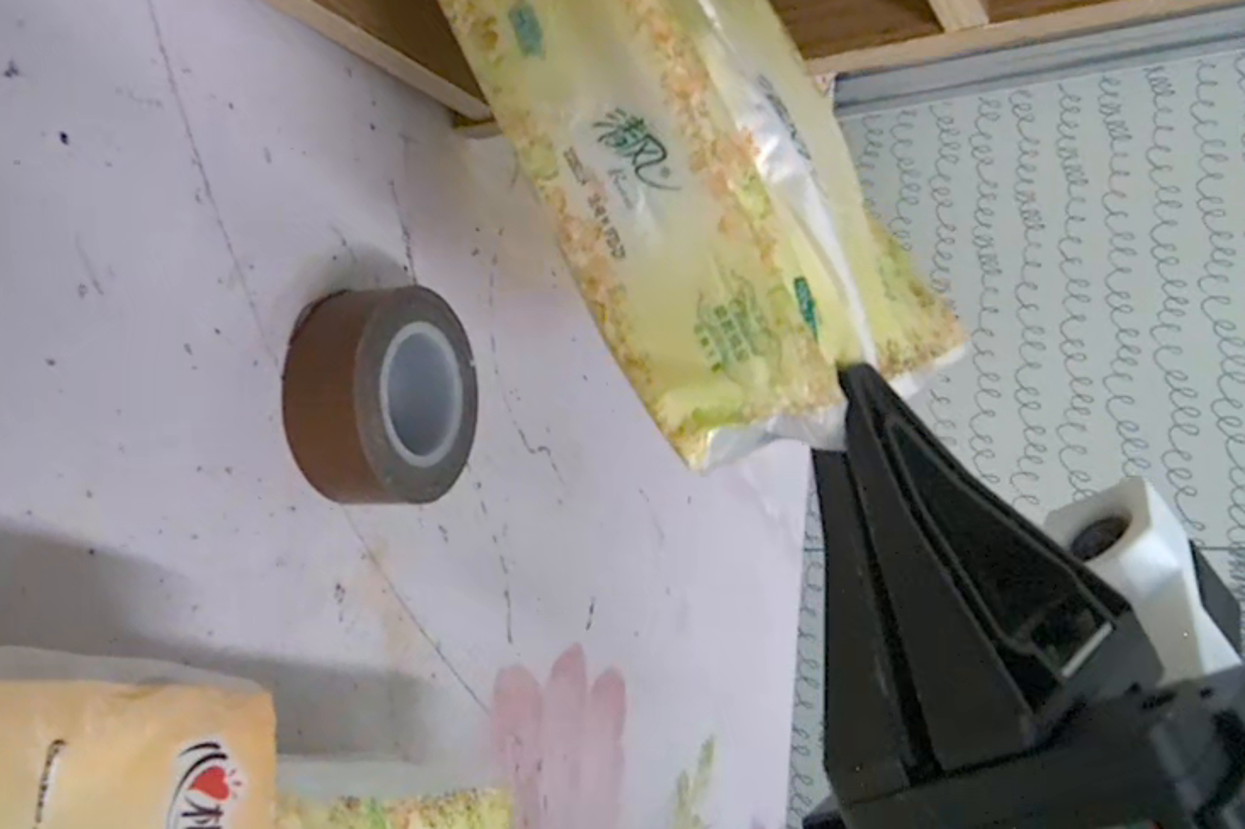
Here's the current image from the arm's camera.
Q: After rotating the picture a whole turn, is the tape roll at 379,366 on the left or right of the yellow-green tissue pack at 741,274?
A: Left
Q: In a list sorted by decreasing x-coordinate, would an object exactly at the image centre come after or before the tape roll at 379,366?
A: Before
